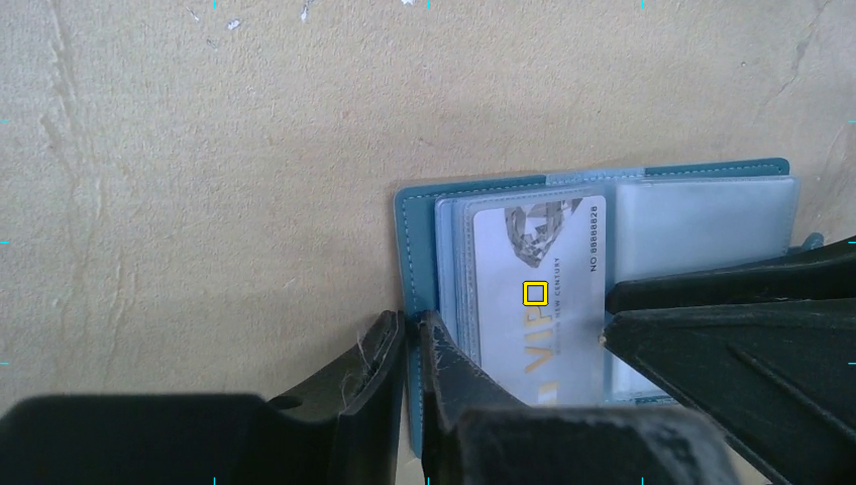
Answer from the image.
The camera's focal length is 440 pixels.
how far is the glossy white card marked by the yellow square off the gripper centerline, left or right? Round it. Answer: Maybe 2 inches to the right.
